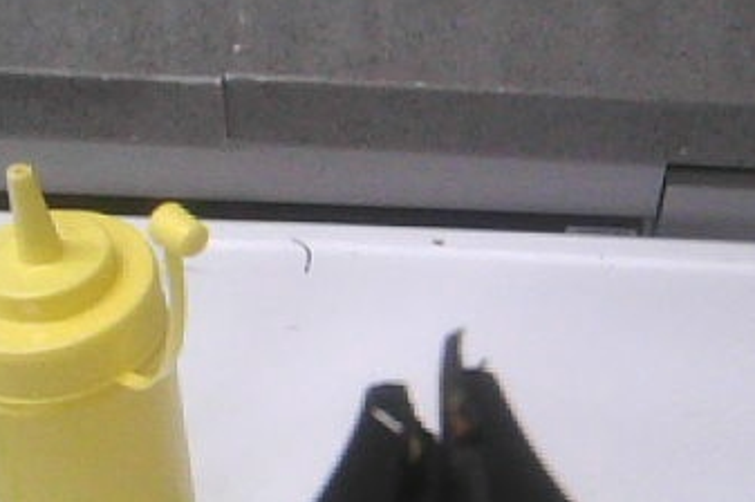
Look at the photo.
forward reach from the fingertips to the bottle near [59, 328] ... 0.159 meters
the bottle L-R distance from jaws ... 0.098 meters to the left
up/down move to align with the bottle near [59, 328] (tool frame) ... 0.072 meters down
